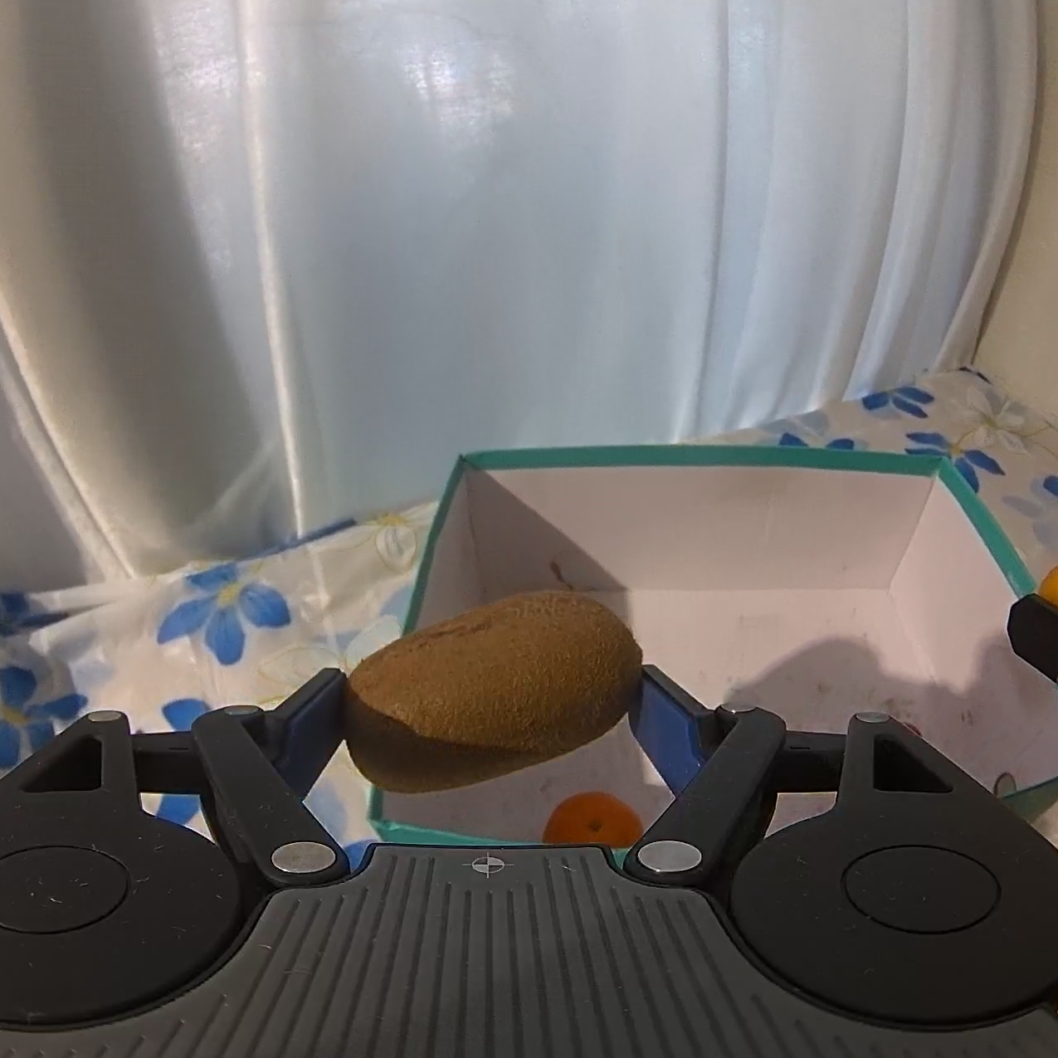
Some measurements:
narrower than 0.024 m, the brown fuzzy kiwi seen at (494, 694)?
no
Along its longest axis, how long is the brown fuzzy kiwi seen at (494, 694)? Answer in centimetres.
around 7 cm
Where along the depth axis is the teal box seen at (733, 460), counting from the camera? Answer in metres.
around 0.31 m
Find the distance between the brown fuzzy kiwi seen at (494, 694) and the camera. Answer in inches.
around 5 in
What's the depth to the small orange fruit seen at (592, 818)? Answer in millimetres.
around 243 mm
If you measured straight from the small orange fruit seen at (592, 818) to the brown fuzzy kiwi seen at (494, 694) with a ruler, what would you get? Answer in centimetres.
around 16 cm
